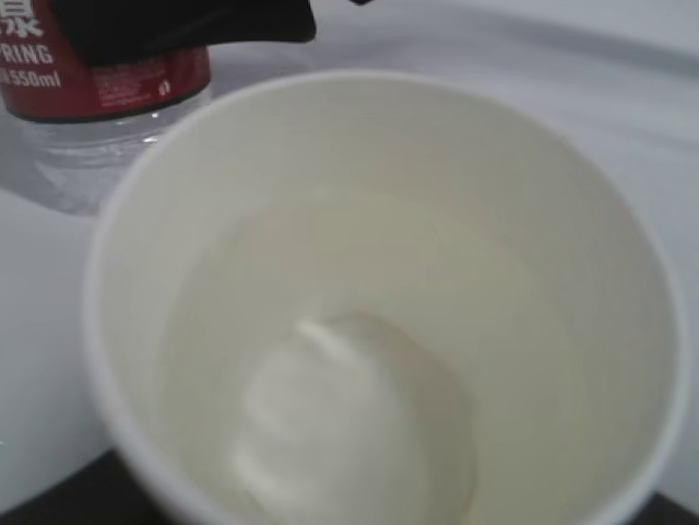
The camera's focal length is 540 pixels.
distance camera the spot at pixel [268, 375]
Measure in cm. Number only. 12.7
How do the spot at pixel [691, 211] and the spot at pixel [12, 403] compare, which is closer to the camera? spot at pixel [12, 403]
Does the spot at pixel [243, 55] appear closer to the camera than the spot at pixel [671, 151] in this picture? No
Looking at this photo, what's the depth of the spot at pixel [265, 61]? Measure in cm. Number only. 31.6
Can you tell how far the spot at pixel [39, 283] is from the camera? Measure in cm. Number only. 17.3
